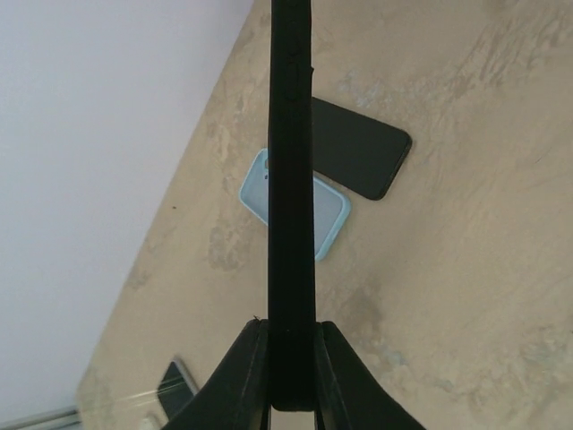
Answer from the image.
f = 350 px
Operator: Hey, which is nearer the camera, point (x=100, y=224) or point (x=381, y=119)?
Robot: Point (x=381, y=119).
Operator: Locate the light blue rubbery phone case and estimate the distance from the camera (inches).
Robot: (x=330, y=219), 14.2 inches
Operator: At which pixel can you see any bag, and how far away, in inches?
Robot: No bag in view, so I can't say.
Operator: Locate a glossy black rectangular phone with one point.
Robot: (x=358, y=157)
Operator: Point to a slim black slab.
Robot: (x=291, y=179)
